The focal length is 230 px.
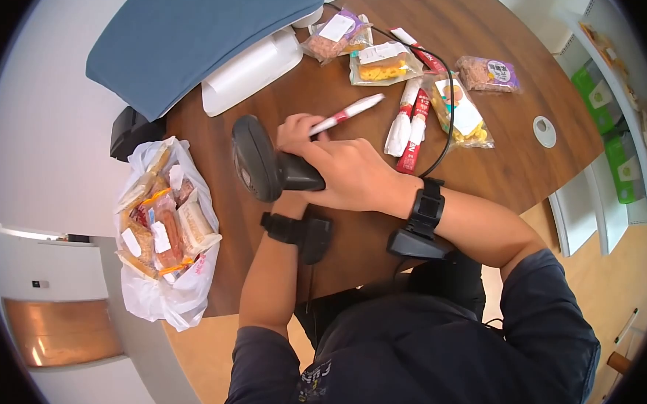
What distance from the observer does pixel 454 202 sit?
23.1 cm

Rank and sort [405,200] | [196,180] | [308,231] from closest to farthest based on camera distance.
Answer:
[405,200] → [308,231] → [196,180]

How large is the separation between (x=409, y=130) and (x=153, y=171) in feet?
1.709

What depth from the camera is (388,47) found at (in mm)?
301

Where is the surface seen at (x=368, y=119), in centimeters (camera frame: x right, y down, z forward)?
(7.2, -13.3, 34.4)

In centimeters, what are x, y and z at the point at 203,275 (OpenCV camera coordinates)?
(-22.4, 13.9, 36.4)

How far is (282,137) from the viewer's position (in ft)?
1.104

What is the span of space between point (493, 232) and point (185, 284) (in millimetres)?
511

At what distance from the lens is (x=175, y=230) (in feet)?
1.159

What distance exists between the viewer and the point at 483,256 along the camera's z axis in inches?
8.79

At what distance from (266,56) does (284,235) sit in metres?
0.364

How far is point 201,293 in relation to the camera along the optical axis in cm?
35.7

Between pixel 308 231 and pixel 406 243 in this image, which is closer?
pixel 406 243

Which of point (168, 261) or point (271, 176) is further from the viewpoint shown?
point (168, 261)

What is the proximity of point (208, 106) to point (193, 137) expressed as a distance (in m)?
0.084

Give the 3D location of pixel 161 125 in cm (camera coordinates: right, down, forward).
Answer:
(-43.8, -20.1, 46.8)

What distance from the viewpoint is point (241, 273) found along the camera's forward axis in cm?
38.0

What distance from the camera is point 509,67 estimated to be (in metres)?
0.239

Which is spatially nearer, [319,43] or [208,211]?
[319,43]

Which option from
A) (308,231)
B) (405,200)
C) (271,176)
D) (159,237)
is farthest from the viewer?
(159,237)

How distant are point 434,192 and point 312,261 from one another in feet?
0.645

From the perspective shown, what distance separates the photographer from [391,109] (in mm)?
331

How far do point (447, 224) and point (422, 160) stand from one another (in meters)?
0.115
